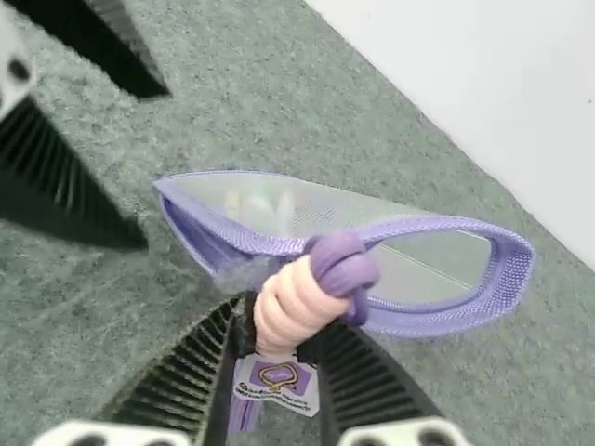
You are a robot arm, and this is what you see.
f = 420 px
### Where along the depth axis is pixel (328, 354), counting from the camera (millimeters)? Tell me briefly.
From where the picture was taken, pixel (328, 354) is about 103 millimeters away.

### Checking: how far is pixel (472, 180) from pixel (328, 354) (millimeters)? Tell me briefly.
The straight-line distance between pixel (472, 180) and pixel (328, 354) is 433 millimeters.

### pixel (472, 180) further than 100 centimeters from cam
no

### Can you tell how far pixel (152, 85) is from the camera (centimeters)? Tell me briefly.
Pixel (152, 85) is at a depth of 15.5 centimeters.

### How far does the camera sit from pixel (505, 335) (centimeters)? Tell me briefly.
From the viewpoint of this photo, pixel (505, 335) is 38.5 centimeters away.

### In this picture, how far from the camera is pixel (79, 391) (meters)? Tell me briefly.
Looking through the camera, pixel (79, 391) is about 0.222 meters away.

